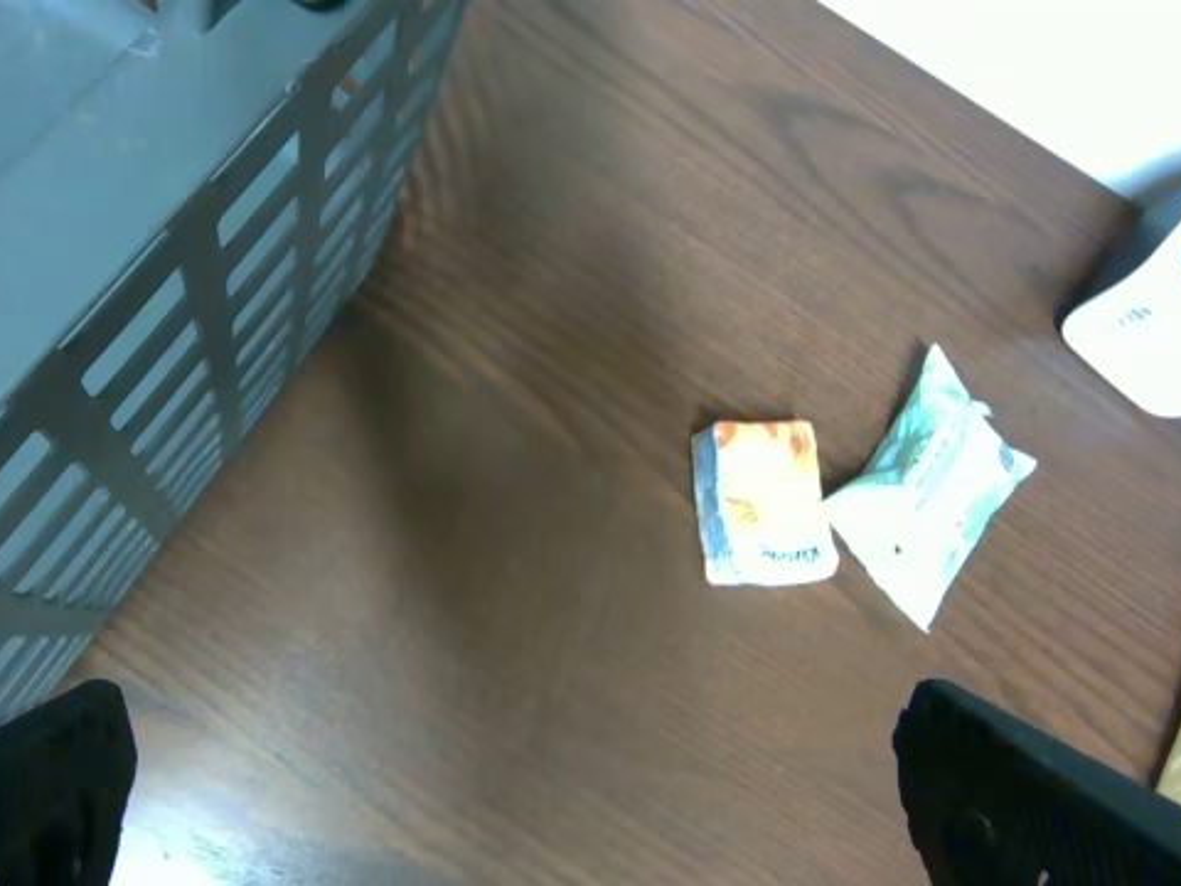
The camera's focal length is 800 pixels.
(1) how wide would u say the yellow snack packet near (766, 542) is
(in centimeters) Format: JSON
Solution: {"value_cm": 5.6}
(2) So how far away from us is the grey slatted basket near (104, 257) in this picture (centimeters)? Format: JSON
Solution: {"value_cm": 8.7}
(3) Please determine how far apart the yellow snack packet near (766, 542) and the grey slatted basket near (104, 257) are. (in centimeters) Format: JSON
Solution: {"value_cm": 32.5}
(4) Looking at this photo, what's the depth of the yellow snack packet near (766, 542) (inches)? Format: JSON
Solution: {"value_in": 14.2}
